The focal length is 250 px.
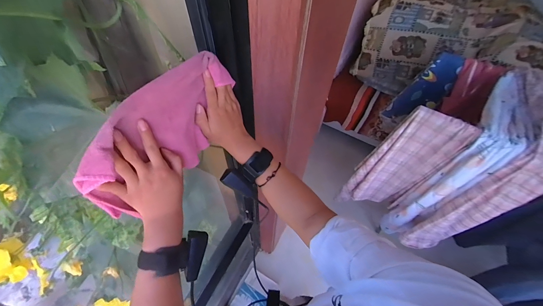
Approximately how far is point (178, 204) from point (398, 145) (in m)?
1.555

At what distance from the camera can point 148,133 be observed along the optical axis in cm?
32.1

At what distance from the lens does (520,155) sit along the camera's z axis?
107.2cm

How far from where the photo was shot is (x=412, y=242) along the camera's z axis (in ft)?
5.848

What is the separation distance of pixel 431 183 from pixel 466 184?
25.3cm

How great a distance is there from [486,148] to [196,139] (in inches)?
55.27

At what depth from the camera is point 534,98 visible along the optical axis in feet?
5.489

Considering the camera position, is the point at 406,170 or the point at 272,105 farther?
the point at 406,170

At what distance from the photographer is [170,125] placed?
35.4 centimetres

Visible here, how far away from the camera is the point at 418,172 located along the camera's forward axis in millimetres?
1602

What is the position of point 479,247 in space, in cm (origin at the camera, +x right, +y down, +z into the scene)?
(130.1, 58.9, 155.6)

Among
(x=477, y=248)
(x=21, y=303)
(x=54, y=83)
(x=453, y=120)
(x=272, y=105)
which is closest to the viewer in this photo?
(x=54, y=83)

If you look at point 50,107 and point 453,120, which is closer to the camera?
point 50,107

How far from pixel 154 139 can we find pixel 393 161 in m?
1.649

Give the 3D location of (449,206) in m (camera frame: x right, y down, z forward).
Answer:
(1.056, 0.319, 1.476)

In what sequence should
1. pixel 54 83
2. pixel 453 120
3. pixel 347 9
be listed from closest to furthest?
pixel 54 83, pixel 347 9, pixel 453 120

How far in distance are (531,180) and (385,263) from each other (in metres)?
1.269

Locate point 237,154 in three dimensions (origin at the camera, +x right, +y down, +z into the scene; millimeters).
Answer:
(-63, 3, 459)

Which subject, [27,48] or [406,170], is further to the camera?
[406,170]

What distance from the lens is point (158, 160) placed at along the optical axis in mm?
336

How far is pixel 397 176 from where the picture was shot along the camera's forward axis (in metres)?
1.739

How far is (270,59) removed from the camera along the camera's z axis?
1.221 feet

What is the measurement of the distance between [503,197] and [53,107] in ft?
5.643
